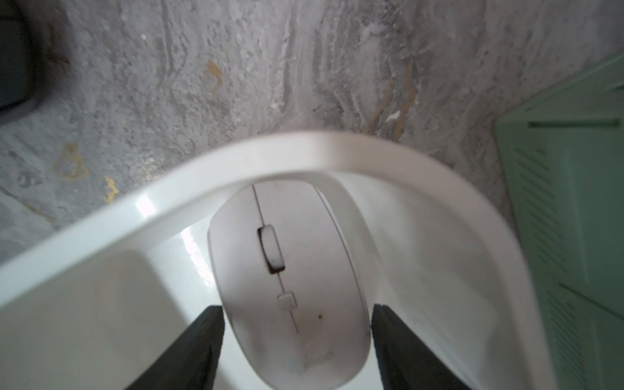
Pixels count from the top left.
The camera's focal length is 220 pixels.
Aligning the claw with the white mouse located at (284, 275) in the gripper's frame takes 1.1cm left and 2.2cm up.
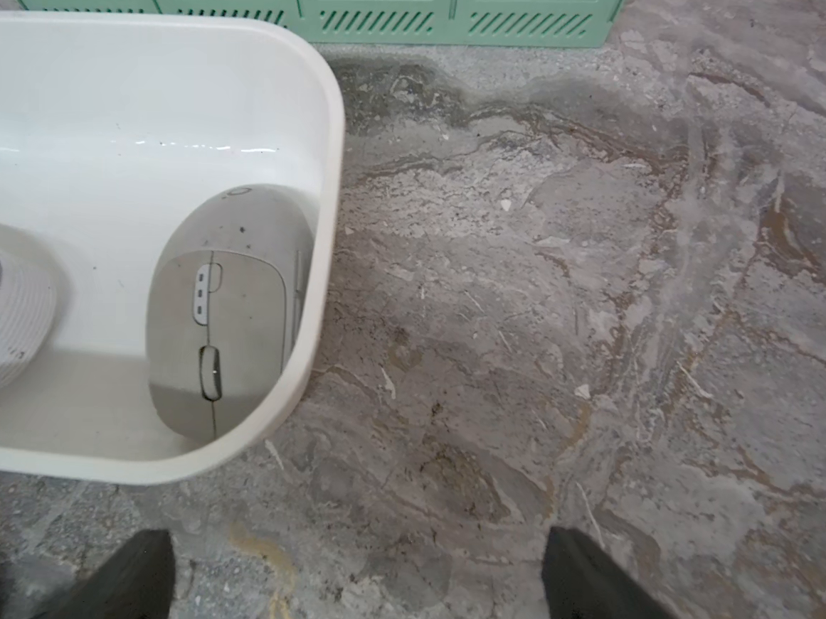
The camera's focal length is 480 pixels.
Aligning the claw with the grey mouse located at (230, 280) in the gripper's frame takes 5.6cm left and 0.7cm up.
